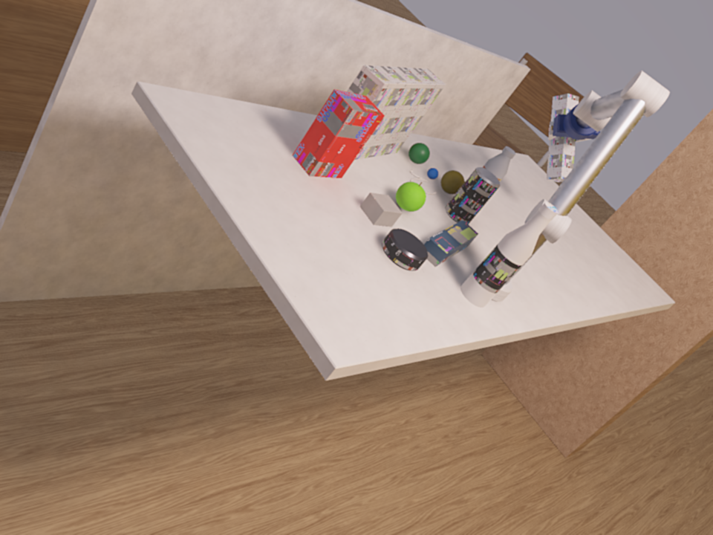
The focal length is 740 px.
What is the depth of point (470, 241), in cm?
156.1
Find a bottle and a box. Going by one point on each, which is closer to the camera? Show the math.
Bottle: pixel (506, 258), depth ≈ 135.2 cm
Box: pixel (561, 145), depth ≈ 181.5 cm
Comparison: 135.2 < 181.5
Closer: bottle
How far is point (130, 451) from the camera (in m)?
1.72
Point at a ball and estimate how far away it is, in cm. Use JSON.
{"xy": [451, 181], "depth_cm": 172.5}
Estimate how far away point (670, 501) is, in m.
2.95
